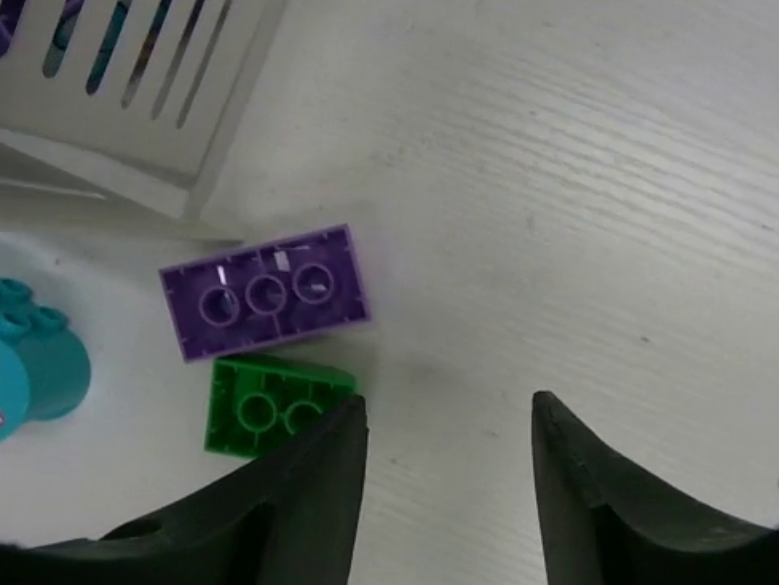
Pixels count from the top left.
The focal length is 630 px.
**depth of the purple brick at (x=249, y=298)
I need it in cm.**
20 centimetres

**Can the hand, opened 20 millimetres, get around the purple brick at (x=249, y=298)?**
No

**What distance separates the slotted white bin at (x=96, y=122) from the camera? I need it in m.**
0.14 metres

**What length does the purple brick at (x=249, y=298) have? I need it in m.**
0.06 metres

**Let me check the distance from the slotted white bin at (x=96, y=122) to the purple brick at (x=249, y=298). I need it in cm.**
7 centimetres

